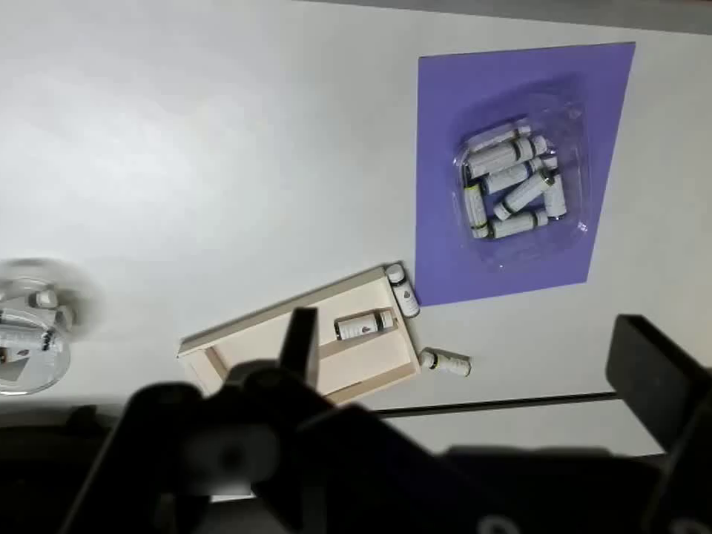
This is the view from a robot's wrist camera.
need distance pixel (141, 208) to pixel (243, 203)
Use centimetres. About 11.2 centimetres
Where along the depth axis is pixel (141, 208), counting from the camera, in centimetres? About 61.6 centimetres
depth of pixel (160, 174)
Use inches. About 23.7 inches
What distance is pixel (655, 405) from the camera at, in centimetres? About 13.4 centimetres
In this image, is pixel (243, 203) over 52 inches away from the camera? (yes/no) No
